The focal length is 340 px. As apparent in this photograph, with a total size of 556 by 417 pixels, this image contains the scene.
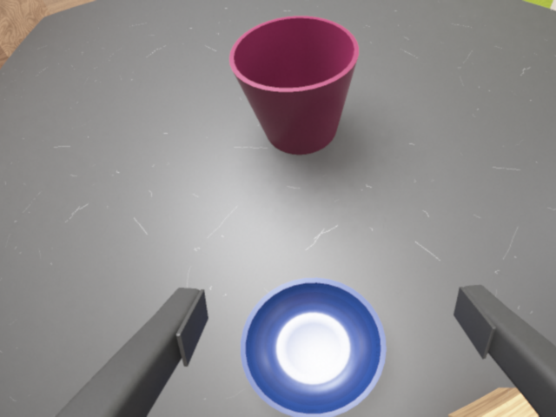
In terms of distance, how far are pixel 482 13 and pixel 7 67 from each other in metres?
0.772

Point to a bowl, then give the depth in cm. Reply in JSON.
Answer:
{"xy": [313, 347], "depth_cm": 19.5}

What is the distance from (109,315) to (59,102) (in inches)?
11.26

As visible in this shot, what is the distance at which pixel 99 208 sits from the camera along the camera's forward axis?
0.269 meters

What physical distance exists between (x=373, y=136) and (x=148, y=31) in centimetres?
33.5

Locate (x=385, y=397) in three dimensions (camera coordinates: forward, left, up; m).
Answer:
(0.178, -0.063, -0.116)

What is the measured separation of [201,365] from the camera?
202 mm

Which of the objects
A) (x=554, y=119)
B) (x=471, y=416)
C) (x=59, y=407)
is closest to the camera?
(x=471, y=416)

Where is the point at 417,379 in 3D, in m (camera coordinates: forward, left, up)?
(0.180, -0.084, -0.107)

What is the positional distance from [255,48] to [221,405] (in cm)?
24.8

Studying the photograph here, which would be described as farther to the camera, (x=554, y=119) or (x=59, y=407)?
(x=554, y=119)

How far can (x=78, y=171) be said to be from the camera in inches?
11.52

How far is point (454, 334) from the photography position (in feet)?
0.618

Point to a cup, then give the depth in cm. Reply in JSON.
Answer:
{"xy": [296, 65], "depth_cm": 26.0}

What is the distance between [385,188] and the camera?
24.3cm

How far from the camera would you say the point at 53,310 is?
23.1cm

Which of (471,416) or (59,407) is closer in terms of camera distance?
(471,416)

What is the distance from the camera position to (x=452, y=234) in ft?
0.720

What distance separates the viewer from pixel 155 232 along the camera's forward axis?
0.823 feet
